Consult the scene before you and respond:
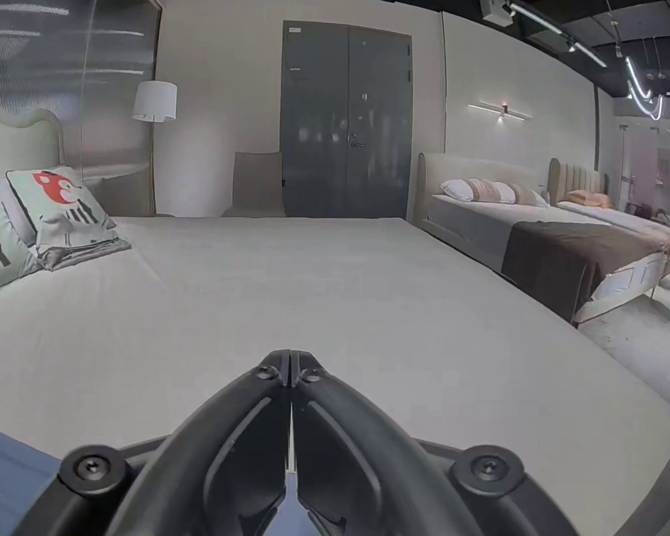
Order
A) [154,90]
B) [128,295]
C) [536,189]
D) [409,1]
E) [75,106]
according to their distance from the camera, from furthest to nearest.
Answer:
[536,189] → [409,1] → [154,90] → [75,106] → [128,295]

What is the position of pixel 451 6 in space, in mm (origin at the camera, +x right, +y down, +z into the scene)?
(1587, -3097, 2278)

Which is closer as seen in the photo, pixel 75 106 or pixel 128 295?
pixel 128 295

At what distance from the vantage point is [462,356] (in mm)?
446

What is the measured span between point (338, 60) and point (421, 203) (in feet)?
5.816

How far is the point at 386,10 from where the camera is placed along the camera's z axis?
2.215 meters

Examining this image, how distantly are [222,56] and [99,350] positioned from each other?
297.2 cm

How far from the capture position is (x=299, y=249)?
0.908 meters

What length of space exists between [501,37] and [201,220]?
4.207 m

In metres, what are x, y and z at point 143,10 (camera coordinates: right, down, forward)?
(-1.751, -2.395, 1.448)

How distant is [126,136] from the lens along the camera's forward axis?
180.0cm

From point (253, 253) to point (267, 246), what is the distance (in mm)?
84

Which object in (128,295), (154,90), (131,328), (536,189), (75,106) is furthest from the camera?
(536,189)

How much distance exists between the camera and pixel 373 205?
304.0cm

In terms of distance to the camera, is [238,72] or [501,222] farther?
[238,72]

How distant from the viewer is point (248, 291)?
2.011 ft

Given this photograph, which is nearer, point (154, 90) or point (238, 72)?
point (154, 90)

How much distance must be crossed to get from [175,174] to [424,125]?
9.052 feet

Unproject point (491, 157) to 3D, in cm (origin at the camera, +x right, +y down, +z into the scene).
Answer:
(201.0, -130.2, 304.4)

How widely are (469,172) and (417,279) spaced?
8.783 ft

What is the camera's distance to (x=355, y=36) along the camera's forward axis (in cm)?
229.7

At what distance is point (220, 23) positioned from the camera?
198.1 cm

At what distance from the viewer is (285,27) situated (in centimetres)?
213.8
